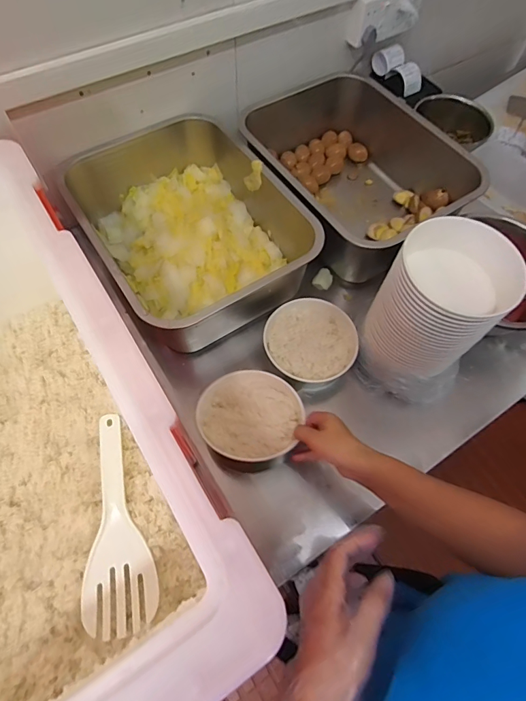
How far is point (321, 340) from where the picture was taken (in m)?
0.73

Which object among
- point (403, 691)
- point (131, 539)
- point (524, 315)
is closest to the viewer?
point (403, 691)

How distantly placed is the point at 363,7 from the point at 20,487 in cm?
109.9

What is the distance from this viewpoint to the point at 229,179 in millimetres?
872

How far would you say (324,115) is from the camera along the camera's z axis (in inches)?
36.83

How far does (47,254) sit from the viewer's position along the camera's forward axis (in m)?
0.45

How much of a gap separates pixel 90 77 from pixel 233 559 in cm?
76.2

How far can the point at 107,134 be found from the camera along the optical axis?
0.75 m

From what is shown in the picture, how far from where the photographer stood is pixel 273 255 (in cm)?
81.4

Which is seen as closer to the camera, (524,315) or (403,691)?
(403,691)

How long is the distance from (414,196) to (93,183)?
2.231 ft

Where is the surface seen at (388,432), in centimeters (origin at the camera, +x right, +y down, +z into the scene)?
(23.5, 15.3, 76.0)

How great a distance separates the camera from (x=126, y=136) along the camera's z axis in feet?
2.54

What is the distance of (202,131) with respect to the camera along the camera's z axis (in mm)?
823

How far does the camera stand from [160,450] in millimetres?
348

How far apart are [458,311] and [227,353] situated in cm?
39.5

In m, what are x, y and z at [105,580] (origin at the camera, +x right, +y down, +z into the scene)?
(-0.200, 0.292, 0.513)

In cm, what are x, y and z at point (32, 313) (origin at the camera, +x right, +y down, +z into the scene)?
(-37.9, -6.1, 66.5)

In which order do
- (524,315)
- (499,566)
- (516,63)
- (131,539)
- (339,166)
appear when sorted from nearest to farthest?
1. (499,566)
2. (131,539)
3. (524,315)
4. (339,166)
5. (516,63)

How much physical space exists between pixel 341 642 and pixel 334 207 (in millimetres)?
825

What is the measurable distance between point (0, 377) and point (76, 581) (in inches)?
13.19

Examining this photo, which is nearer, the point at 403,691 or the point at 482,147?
the point at 403,691

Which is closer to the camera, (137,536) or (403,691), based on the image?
(403,691)
